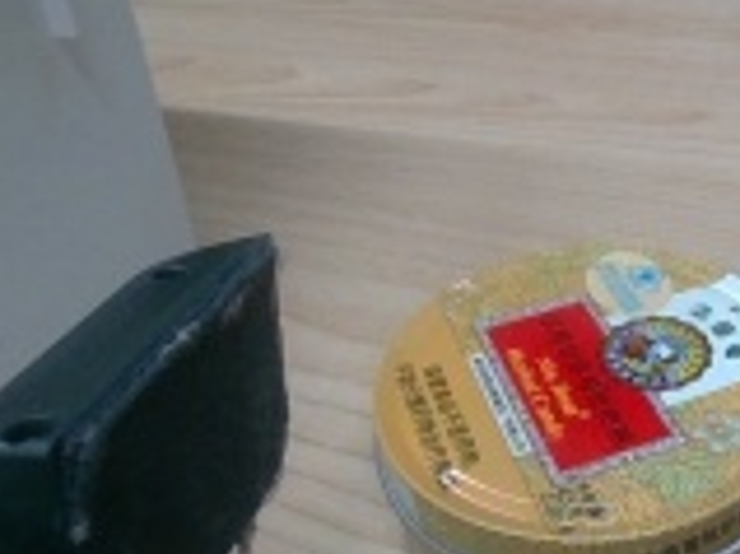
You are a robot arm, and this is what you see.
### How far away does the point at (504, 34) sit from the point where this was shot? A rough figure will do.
That's 34cm.

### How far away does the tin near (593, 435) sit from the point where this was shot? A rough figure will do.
That's 15cm.

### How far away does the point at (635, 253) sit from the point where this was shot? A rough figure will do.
That's 19cm.

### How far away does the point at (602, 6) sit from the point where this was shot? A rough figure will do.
That's 35cm.

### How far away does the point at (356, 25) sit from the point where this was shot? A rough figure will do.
That's 37cm.

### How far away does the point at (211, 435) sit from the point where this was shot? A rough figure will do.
That's 9cm.

